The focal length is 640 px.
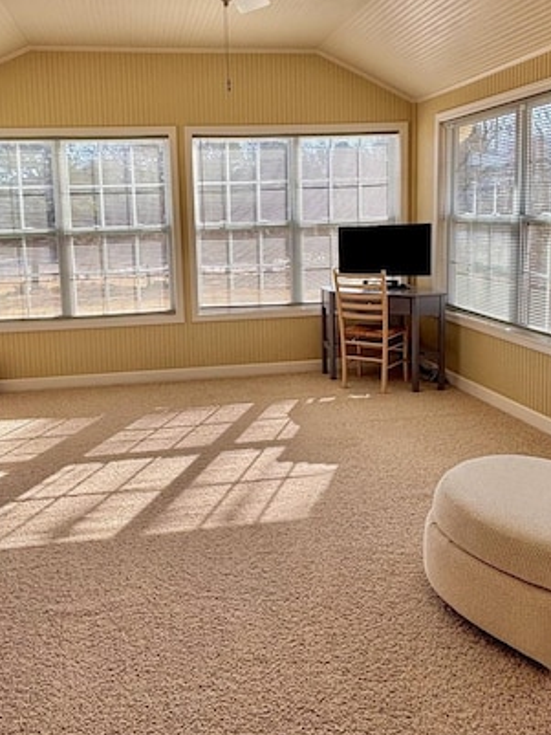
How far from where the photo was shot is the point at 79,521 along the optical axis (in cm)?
323

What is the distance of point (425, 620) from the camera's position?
2.54 metres

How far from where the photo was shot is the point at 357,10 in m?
4.36

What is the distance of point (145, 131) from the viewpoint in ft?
16.9

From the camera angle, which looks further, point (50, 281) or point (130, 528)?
point (50, 281)

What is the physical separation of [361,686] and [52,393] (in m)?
3.92

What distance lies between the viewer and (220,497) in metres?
3.51

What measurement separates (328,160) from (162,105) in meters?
1.58

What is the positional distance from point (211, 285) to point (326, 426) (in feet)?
6.04

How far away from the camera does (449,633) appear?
2.48 metres

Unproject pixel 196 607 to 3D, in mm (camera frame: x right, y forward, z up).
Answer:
(-319, 2581, -892)

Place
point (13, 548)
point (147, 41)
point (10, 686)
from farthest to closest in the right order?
point (147, 41) → point (13, 548) → point (10, 686)

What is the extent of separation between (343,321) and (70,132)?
9.14 feet

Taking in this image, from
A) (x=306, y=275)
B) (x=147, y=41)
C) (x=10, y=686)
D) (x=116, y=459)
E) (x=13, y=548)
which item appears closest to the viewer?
(x=10, y=686)

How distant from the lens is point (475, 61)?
177 inches

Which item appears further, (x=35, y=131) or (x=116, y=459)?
(x=35, y=131)

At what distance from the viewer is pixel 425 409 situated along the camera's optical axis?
499 cm

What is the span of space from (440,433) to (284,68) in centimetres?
331

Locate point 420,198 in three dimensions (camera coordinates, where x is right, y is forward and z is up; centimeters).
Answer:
(130, 582, 158)

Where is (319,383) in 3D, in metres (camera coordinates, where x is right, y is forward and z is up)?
(0.35, 5.64, -0.09)

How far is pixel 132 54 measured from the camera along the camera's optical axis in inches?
197

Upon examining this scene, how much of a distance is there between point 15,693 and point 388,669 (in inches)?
47.5

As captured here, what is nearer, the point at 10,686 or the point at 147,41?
the point at 10,686
